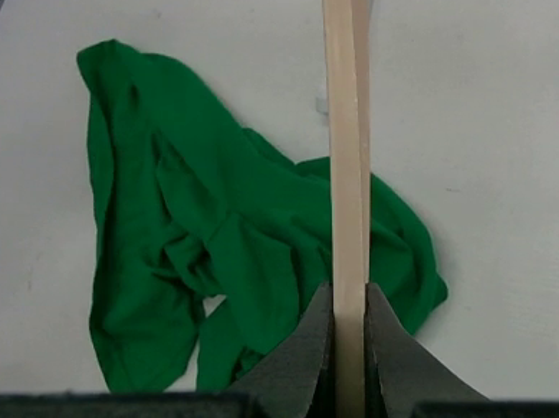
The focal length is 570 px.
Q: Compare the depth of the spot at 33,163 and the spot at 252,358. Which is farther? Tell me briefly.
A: The spot at 33,163 sits farther back.
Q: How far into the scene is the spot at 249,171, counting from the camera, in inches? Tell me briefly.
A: About 20.2 inches.
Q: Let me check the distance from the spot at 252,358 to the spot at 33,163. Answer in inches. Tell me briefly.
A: The distance is about 16.2 inches.
